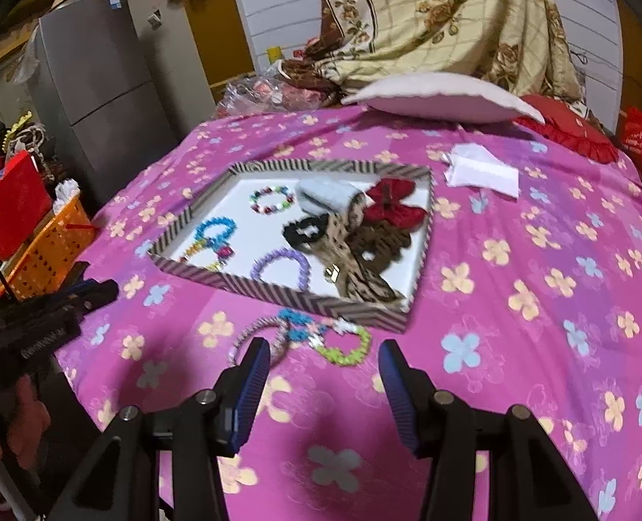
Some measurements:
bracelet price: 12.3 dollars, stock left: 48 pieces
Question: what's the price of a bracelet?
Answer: a bracelet costs 12.3 dollars.

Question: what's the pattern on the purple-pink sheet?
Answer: small yellow and blue flowers

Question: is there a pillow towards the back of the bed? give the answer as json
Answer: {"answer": "yes"}

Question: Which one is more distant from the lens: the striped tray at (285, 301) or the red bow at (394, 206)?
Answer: The red bow

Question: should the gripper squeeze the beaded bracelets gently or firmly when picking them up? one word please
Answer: gently

